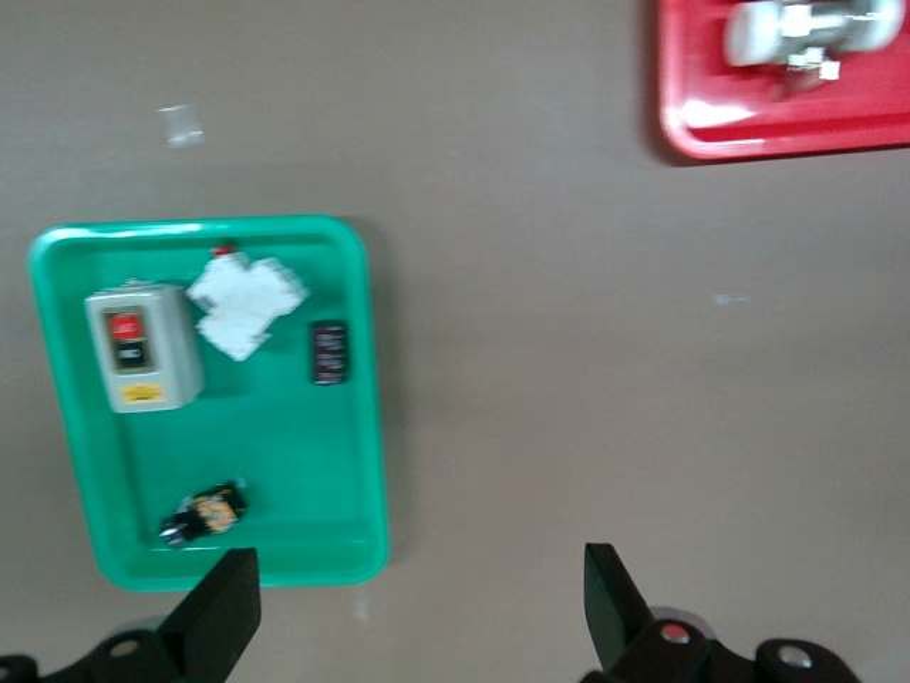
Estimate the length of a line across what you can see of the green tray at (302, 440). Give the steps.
Real span ≈ 26.4 cm
Edges: (63, 413), (375, 392)
Span in pixels = √((375 - 63)² + (413 - 392)²) = 313 px
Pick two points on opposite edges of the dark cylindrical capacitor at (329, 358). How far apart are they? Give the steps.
Real span ≈ 5.3 cm
Edges: (329, 320), (329, 384)
Span in pixels = 384 - 320 = 64 px
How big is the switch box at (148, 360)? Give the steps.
Real span ≈ 10.0 cm
Edges: (132, 284), (159, 409)
Span in pixels = √((159 - 132)² + (409 - 284)²) = 128 px
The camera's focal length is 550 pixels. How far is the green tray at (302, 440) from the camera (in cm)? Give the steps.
Depth = focal length × real span / span in pixels = 550 × 26.4 / 313 = 46.4 cm
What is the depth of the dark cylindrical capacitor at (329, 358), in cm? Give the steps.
Depth = focal length × real span / span in pixels = 550 × 5.3 / 64 = 45.5 cm
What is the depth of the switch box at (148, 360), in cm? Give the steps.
Depth = focal length × real span / span in pixels = 550 × 10.0 / 128 = 43.0 cm
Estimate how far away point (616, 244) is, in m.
0.460
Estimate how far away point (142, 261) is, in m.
0.454
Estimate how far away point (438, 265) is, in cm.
46.2
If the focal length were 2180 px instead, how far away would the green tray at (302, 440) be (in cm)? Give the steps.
Depth = focal length × real span / span in pixels = 2180 × 26.4 / 313 = 183.9 cm
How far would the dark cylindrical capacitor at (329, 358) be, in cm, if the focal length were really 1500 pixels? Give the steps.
Depth = focal length × real span / span in pixels = 1500 × 5.3 / 64 = 124.2 cm
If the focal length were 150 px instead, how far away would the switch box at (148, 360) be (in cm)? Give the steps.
Depth = focal length × real span / span in pixels = 150 × 10.0 / 128 = 11.7 cm
